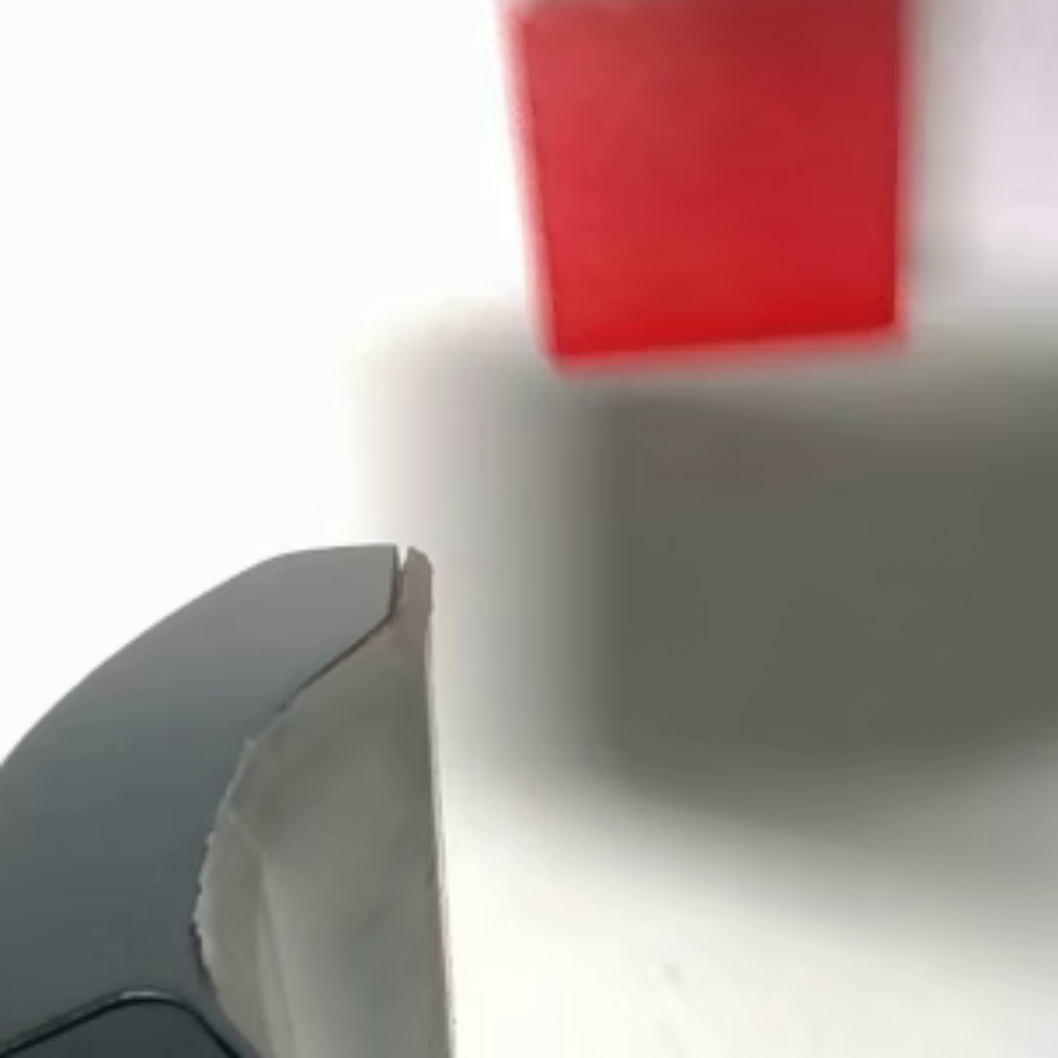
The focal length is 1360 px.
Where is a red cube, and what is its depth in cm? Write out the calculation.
Pixel: (711, 137)
Endpoints: (521, 161), (902, 127)
Apparent size = sqrt((902 - 521)**2 + (161 - 127)**2) = 383 px
Physical size ~ 3.9 cm
Distance = focal length * physical size / apparent size = 1360 * 3.9 / 383 = 13.8 cm
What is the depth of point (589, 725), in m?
0.236
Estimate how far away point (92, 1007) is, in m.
0.074
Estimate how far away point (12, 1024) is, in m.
0.074
